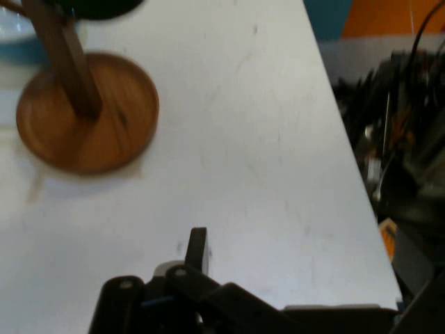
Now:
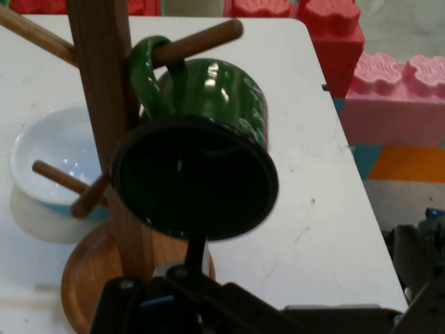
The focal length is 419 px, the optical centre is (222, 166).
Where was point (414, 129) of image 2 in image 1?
out of view
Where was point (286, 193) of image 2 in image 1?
[229, 26]
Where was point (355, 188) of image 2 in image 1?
[297, 14]
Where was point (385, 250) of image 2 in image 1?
[323, 68]
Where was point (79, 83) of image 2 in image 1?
out of view
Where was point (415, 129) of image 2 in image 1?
out of view
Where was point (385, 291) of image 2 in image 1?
[320, 102]
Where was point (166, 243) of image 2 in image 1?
[112, 80]
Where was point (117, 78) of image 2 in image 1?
out of view
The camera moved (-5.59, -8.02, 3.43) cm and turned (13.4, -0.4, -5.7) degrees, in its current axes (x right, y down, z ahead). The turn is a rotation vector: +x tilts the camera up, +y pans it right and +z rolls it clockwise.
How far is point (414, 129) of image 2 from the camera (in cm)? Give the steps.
Same point in image 1: out of view, so can't triangulate
Estimated depth ≈ 107.7 cm
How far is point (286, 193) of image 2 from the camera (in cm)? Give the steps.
Same point in image 1: (229, 26)
Lens distortion: small
Without the rotation = (229, 26) rotated by (-13.4, 0.4, 5.7) degrees = (240, 130)
Shift in y = 130 − 193 = -63 px
Pixels from centre = 130 − 166 = -36 px
Depth = (focal length × move down − pixels from centre × move ahead) / shift = (419 × (-8.02) − (-36) × 3.43) / (-63) = (-3360.38 − (-123.48)) / (-63) = -3236.9 / (-63) = 51.4 cm
